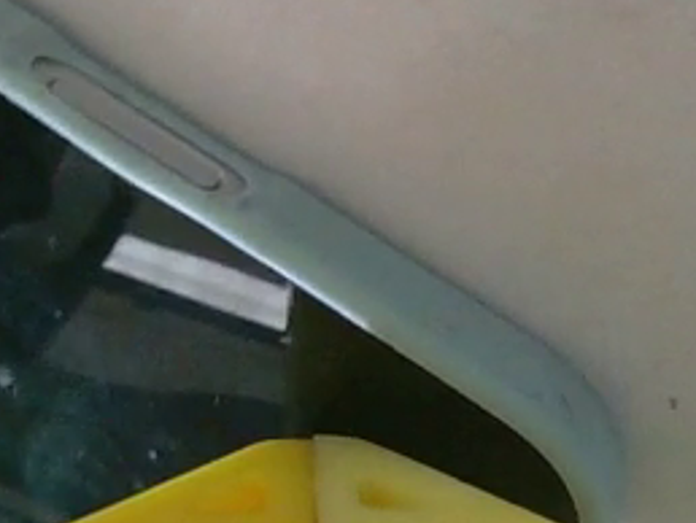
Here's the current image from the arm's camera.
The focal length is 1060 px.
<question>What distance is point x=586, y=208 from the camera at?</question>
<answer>3.4 inches</answer>
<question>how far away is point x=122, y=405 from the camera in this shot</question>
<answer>4.0 inches</answer>
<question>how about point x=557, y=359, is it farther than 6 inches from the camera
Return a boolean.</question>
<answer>False</answer>
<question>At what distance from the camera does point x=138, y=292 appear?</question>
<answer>3.7 inches</answer>
